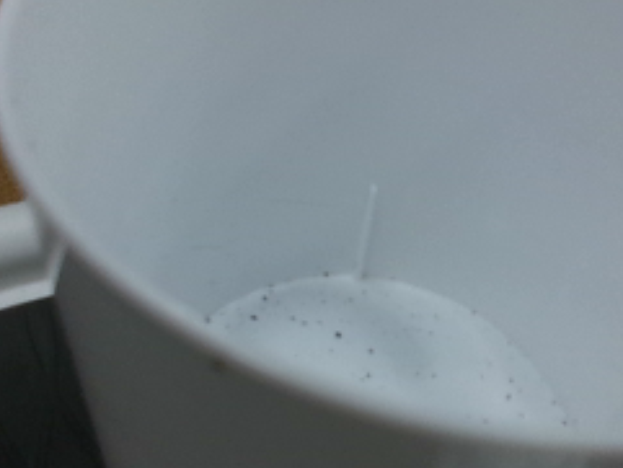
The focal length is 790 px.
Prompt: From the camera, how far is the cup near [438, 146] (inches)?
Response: 4 in

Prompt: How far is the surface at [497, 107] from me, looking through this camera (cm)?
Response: 10 cm

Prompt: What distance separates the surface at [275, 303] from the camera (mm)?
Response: 128 mm

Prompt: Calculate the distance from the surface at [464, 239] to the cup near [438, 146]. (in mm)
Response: 17 mm

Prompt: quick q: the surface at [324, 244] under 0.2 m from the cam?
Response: yep

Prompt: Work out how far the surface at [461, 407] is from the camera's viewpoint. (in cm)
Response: 12 cm

